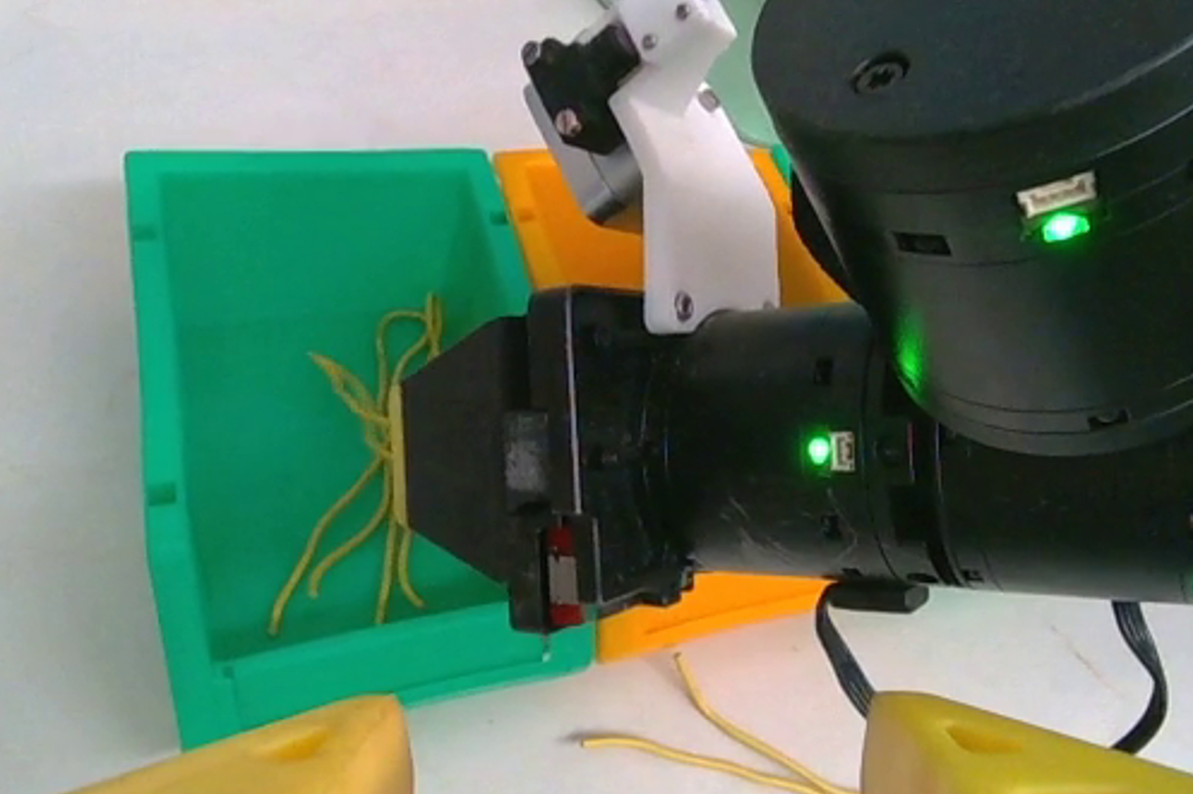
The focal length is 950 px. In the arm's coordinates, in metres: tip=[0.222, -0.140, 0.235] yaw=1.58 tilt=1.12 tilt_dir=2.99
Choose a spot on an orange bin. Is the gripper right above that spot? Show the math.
Orange bin: at (740, 596)
Going straight down, the gripper lands: below the image
Offset right in the image: about 0.095 m
Offset up in the image: about 0.107 m
Image right, in the arm's axes = (cos(yaw), sin(yaw)) = (cos(1.58), sin(1.58)) = (-0.009, 1.000)
Image up, in the arm's axes = (-sin(yaw), cos(yaw)) = (-1.000, -0.009)
Move = offset right * image right + offset up * image up = 0.095 * (-0.009, 1.000) + 0.107 * (-1.000, -0.009) = (-0.108, 0.094) m
Goal = tip + move = (0.222, -0.140) + (-0.108, 0.094) = (0.114, -0.046) m
Distance to move = sqrt((-0.108)^2 + 0.094^2) = 0.143 m
Lined up (within 0.02 m)? 0.143 >= 0.02, so no
